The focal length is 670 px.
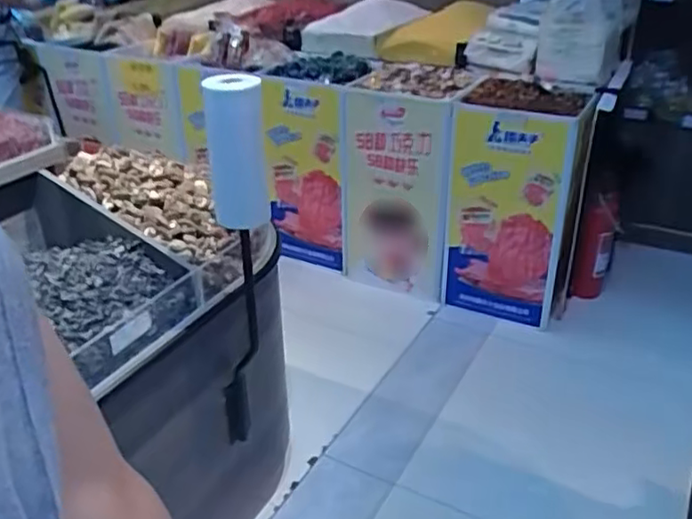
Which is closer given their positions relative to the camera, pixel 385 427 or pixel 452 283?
pixel 385 427

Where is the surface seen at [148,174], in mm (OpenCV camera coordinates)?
(-445, -191, 1511)

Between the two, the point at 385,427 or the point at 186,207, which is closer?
the point at 186,207

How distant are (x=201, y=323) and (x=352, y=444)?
90.3 centimetres

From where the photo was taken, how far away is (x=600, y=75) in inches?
90.02

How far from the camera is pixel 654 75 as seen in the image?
2637mm

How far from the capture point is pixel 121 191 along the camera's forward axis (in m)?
1.447

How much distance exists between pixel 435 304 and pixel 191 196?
4.619 feet

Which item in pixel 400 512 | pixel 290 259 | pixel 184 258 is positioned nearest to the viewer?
pixel 184 258

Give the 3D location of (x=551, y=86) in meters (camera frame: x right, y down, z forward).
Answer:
(0.760, -0.641, 2.488)

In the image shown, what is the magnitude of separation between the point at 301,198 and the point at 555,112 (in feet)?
3.958

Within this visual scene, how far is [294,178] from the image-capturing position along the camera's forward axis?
2.949 metres

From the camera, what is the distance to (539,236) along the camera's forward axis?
2332 mm

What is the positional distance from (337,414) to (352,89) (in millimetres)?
1211

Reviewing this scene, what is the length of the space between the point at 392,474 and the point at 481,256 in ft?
2.867

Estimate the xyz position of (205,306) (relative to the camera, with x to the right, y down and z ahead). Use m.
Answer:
(-0.293, 0.098, 1.405)

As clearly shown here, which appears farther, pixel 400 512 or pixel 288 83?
pixel 288 83

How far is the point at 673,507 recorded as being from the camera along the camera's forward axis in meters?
1.682

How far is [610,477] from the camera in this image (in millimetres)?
1859

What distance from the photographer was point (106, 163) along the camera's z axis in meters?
1.459

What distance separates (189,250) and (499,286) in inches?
57.78

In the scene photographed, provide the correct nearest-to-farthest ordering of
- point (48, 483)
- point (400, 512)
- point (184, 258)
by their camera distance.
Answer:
point (48, 483) < point (184, 258) < point (400, 512)

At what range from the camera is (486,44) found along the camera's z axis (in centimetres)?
261.8
